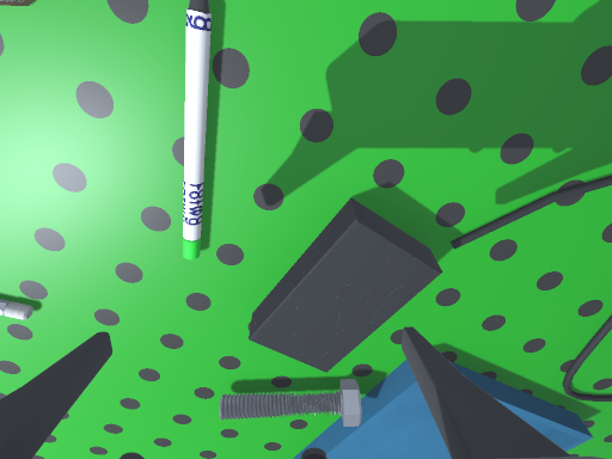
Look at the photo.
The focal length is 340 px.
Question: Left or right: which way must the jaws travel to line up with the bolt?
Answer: Right!

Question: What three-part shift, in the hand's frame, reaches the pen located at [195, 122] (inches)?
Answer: 1.0 inches left, 2.9 inches up and 1.5 inches forward from the fingertips.

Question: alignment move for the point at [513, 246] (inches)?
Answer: The move is 5.1 inches right and 0.4 inches up.

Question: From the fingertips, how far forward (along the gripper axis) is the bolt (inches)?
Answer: Roughly 3.0 inches ahead of the tips.

